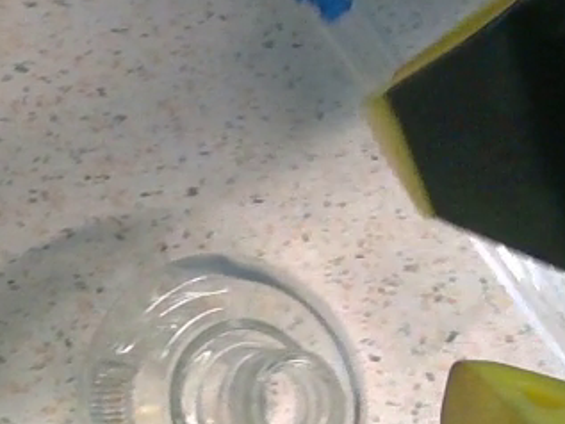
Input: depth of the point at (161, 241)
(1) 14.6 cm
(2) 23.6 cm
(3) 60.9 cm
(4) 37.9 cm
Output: 2
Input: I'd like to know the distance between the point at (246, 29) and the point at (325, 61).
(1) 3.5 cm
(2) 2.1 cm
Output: 1
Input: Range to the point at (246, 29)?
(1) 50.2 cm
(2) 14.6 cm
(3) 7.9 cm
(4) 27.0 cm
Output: 4
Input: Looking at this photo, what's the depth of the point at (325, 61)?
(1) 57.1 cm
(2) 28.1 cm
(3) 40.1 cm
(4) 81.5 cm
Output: 2
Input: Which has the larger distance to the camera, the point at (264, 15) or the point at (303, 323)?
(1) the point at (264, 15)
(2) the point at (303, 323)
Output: 1
